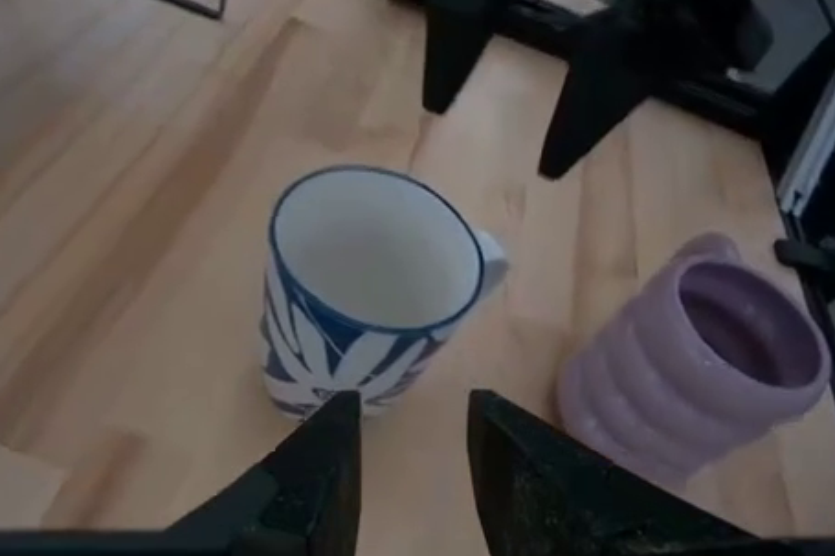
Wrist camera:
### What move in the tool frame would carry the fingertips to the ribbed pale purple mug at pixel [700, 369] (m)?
right by 0.131 / down by 0.051 / forward by 0.132

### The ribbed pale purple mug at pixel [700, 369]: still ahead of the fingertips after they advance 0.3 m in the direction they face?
no

